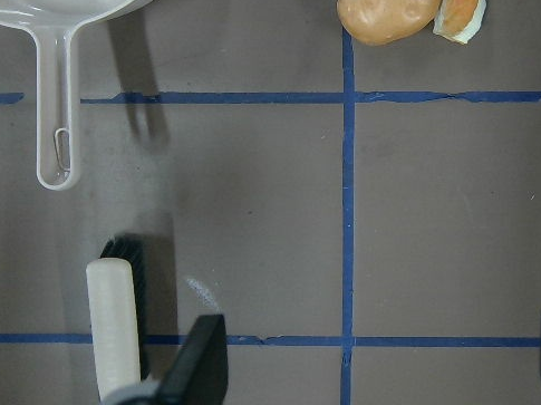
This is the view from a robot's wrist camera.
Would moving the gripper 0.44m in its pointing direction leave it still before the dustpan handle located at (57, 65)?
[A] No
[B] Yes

[A] No

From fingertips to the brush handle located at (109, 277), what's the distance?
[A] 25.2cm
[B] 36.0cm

[B] 36.0cm

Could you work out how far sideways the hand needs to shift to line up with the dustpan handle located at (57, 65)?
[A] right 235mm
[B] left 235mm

[B] left 235mm

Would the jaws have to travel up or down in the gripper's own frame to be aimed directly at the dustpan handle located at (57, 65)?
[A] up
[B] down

[A] up

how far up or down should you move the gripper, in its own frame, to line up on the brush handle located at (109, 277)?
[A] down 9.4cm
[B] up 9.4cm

[A] down 9.4cm

